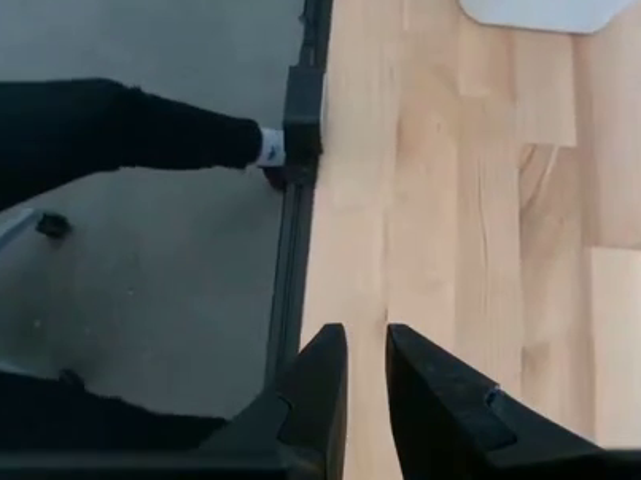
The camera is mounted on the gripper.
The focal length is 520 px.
Depth of the surface at column 419, row 275 from the viewer? 35.4 cm
Depth of the surface at column 532, row 323 from the viewer? 34.7 cm
Depth of the surface at column 126, row 247 from the viewer? 117.1 cm
Depth of the surface at column 37, row 34 from the viewer? 132.2 cm
Depth of the surface at column 163, row 364 from the viewer? 110.0 cm
Depth of the surface at column 562, row 269 from the viewer? 35.9 cm
Estimate how far from the lens the surface at column 318, row 250 is. 35.6 cm
Not the pixel distance, the real one: how far is the surface at column 318, row 250 from the surface at column 126, row 247? 92.6 cm
